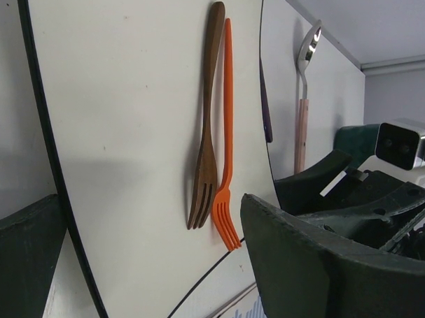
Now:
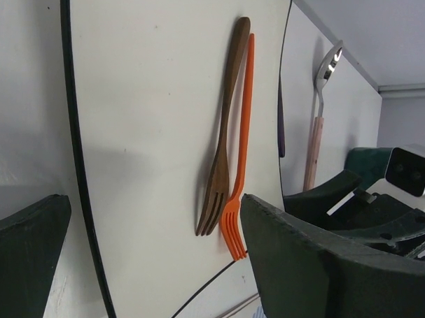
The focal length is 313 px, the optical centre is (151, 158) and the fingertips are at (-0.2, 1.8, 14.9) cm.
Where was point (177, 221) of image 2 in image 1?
[168, 218]
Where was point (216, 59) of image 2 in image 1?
[193, 48]
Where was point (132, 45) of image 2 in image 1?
[102, 39]
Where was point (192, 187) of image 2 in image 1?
[179, 181]
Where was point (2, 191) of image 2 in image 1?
out of view
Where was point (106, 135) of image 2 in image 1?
[84, 142]
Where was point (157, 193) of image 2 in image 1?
[143, 191]
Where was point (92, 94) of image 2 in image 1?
[63, 95]
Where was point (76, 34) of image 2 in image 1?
[39, 30]
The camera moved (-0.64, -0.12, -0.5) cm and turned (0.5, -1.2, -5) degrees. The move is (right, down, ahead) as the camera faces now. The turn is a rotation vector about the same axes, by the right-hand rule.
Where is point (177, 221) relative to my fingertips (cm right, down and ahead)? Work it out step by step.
In image 1: (168, 218)
Lens distortion: small
Without the rotation = (168, 218) rotated by (-0.5, 1.2, 5) degrees = (169, 222)
Parallax in x = 169 - 177 = -8 px, too small to triangulate
Depth ~ 21.2 cm
Right of the camera = (x - centre x) * depth / focal length = (177 - 151) * 21.2 / 313 = 1.8 cm
Down from the camera = (y - centre y) * depth / focal length = (221 - 158) * 21.2 / 313 = 4.3 cm
From the fingertips = (right, down, depth) - fingertips = (1.8, 4.3, 21.2) - (-0.2, 1.8, 14.9) = (2.0, 2.5, 6.3) cm
If I closed now, would that point be between the fingertips? no
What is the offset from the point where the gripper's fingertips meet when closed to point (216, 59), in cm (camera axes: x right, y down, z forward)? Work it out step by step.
In image 1: (193, 48)
Lens distortion: small
Without the rotation = (193, 48) rotated by (-0.5, 1.2, 5) degrees = (209, 55)
Parallax in x = 209 - 216 = -7 px, too small to triangulate
Depth ~ 23.7 cm
Right of the camera = (x - centre x) * depth / focal length = (216 - 151) * 23.7 / 313 = 4.9 cm
Down from the camera = (y - centre y) * depth / focal length = (59 - 158) * 23.7 / 313 = -7.5 cm
From the fingertips = (right, down, depth) - fingertips = (4.9, -7.5, 23.7) - (-0.2, 1.8, 14.9) = (5.1, -9.3, 8.8) cm
If I closed now, would that point be between the fingertips? no
